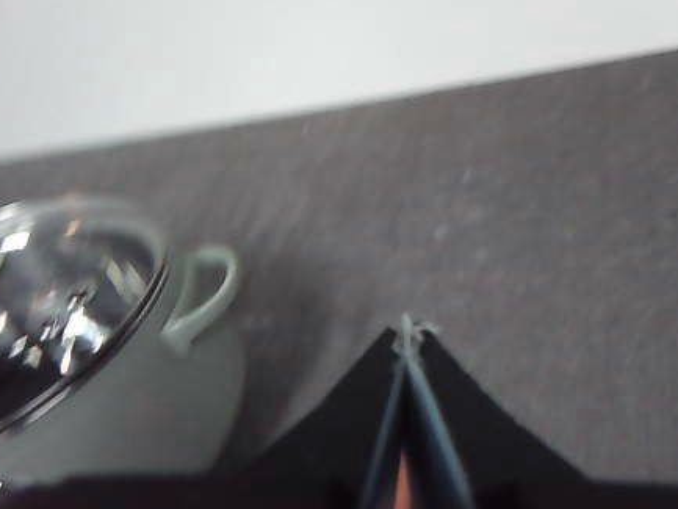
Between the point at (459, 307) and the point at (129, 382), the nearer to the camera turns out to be the point at (129, 382).
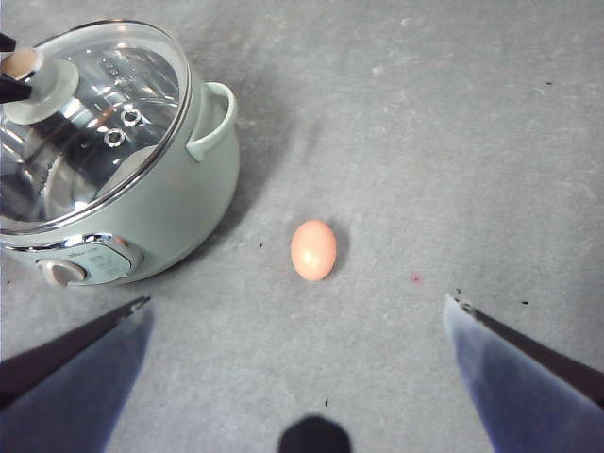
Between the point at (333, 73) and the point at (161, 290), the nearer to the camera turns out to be the point at (161, 290).
